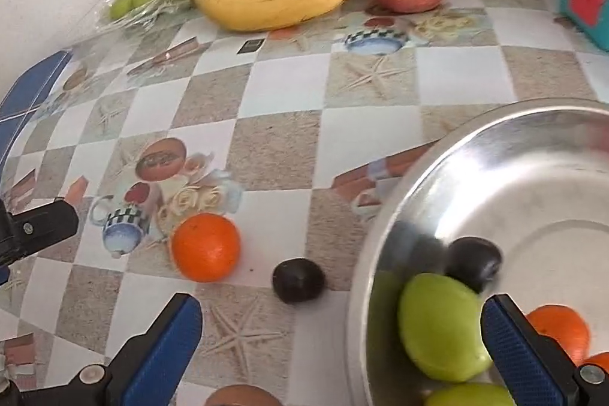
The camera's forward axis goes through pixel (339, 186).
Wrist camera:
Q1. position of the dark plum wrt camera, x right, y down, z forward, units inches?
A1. (-0.8, 1.6, 6.8)

